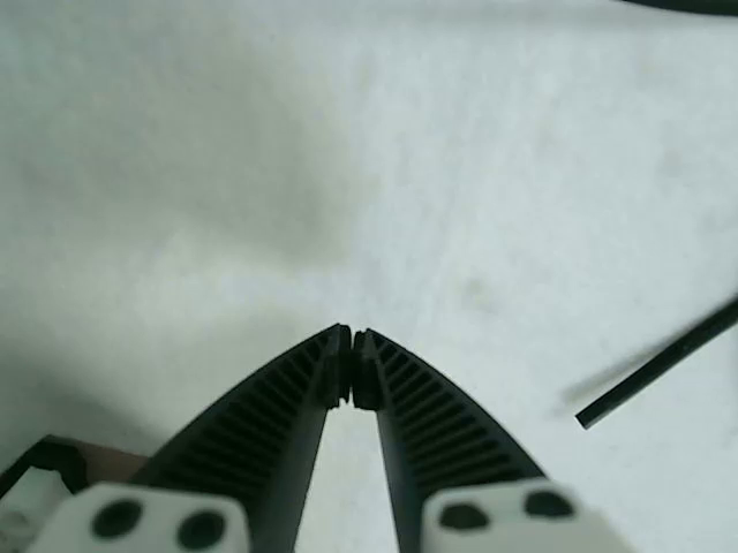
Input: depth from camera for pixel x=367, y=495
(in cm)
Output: 18.2
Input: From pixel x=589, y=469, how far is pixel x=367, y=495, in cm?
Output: 7.6
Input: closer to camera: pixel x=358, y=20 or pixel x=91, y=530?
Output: pixel x=91, y=530
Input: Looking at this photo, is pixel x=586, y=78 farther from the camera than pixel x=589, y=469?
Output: no
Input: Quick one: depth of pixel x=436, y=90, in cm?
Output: 12.7
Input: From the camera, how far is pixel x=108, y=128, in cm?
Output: 13.1
